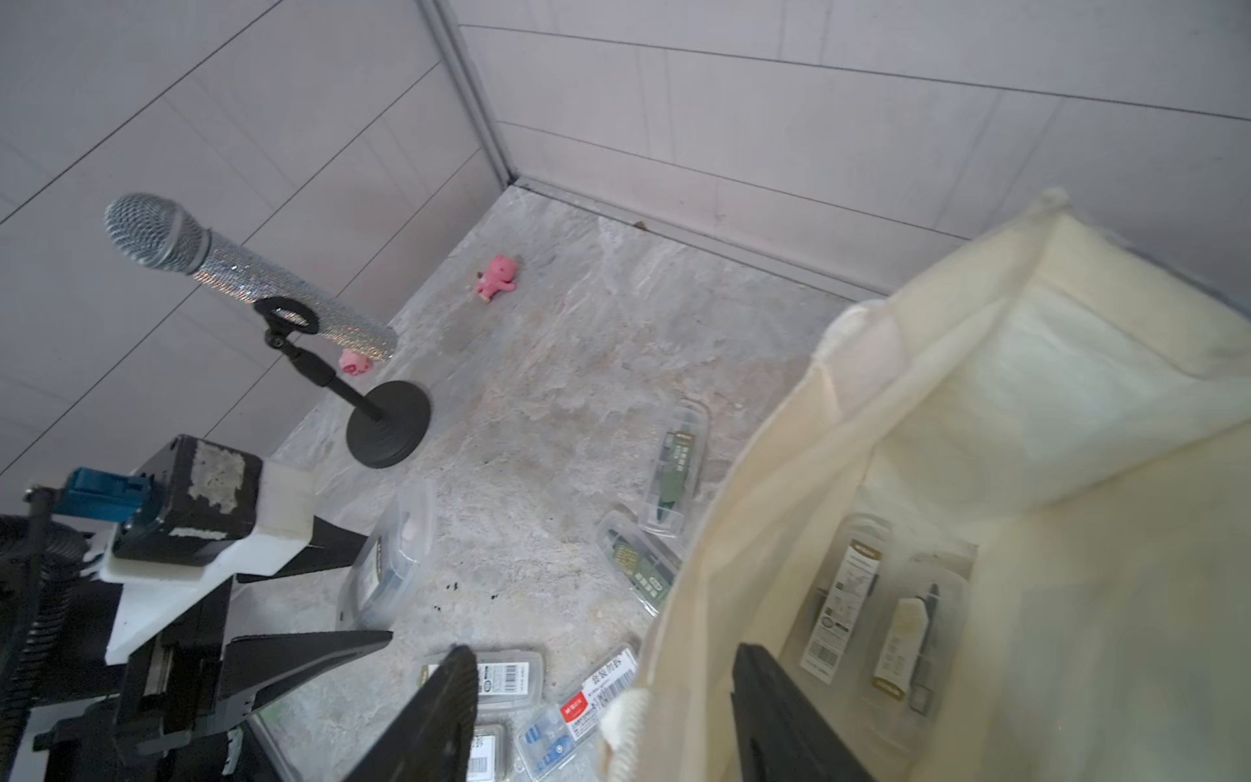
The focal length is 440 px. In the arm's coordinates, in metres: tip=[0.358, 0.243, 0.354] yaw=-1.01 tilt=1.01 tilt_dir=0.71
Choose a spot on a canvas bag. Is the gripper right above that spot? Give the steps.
Canvas bag: pixel (1018, 408)
Where the gripper would land: (646, 673)
Gap right in the image ≈ 0.183 m
Gap up in the image ≈ 0.113 m
Image right, in the arm's axes = (cos(yaw), sin(yaw)) = (cos(-1.01), sin(-1.01)) = (0.532, -0.847)
Image up, in the arm's axes = (-sin(yaw), cos(yaw)) = (0.847, 0.532)
Move = gap right · image right + gap up · image up = 0.183 · (0.532, -0.847) + 0.113 · (0.847, 0.532) = (0.193, -0.095) m
New position = tip + move = (0.358, 0.243) + (0.193, -0.095) = (0.551, 0.148) m
Distance to move = √(0.193² + (-0.095)²) = 0.215 m
Lined up (within 0.02 m)? 0.215 ≥ 0.02, so no
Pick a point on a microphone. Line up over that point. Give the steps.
Microphone: pixel (158, 234)
Where the gripper would land: (646, 673)
Gap right in the image ≈ -0.344 m
Gap up in the image ≈ 0.259 m
Image right, in the arm's axes = (cos(yaw), sin(yaw)) = (cos(-1.01), sin(-1.01)) = (0.532, -0.847)
Image up, in the arm's axes = (-sin(yaw), cos(yaw)) = (0.847, 0.532)
Move = gap right · image right + gap up · image up = -0.344 · (0.532, -0.847) + 0.259 · (0.847, 0.532) = (0.036, 0.429) m
New position = tip + move = (0.358, 0.243) + (0.036, 0.429) = (0.394, 0.672) m
Distance to move = √(0.036² + 0.429²) = 0.431 m
Lined up before moving (within 0.02 m)? 0.431 ≥ 0.02, so no
